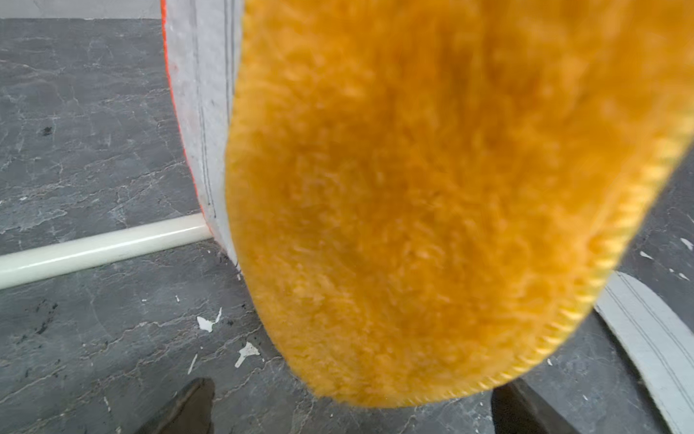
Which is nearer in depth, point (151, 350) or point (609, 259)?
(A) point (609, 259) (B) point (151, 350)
A
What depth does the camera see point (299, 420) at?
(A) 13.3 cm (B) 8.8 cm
A
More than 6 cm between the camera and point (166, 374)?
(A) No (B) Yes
B
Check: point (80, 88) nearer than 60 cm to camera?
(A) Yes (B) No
A
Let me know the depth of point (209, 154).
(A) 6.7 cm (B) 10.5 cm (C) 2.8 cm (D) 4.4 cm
B
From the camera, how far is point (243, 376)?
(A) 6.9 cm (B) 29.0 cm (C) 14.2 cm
C
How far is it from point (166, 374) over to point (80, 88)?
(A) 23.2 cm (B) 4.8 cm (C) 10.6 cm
A
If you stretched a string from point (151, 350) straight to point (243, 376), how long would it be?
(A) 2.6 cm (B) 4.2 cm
B
